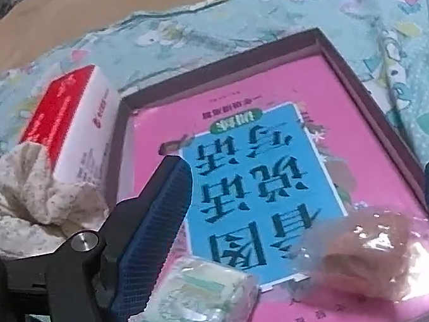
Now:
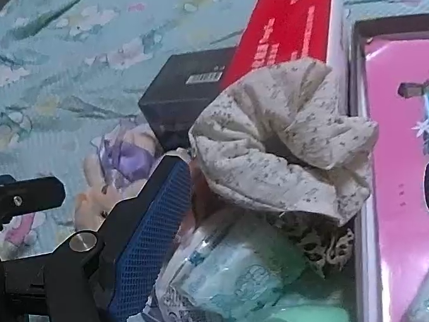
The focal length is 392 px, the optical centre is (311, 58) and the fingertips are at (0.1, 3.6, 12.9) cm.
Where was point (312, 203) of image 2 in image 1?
[43, 250]
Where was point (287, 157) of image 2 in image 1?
[29, 219]
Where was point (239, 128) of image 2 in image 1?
out of view
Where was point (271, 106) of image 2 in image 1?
[6, 182]
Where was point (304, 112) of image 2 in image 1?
[27, 183]
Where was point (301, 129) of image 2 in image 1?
[26, 196]
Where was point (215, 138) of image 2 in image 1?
out of view
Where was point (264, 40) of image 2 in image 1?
[32, 132]
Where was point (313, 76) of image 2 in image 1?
[30, 154]
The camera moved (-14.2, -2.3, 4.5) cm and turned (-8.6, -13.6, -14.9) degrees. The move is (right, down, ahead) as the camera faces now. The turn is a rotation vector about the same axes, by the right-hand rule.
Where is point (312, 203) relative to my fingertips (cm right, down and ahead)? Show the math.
Same point in image 1: (43, 250)
Lens distortion: too large to triangulate
Depth ≈ 18.4 cm
Right of the camera ≈ 0.0 cm
Down from the camera ≈ 7.2 cm
From the fingertips = (right, down, depth) − fingertips = (0.0, 7.2, 18.4) − (0.1, 3.6, 12.9) = (-0.1, 3.6, 5.5) cm
Between the fingers? no
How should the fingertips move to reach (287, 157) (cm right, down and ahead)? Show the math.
Same point in image 1: (29, 219)
Lens distortion: too large to triangulate
Depth ≈ 20.4 cm
Right of the camera ≈ -1.3 cm
Down from the camera ≈ 5.3 cm
From the fingertips = (right, down, depth) − fingertips = (-1.3, 5.3, 20.4) − (0.1, 3.6, 12.9) = (-1.4, 1.7, 7.5) cm
Between the fingers? no
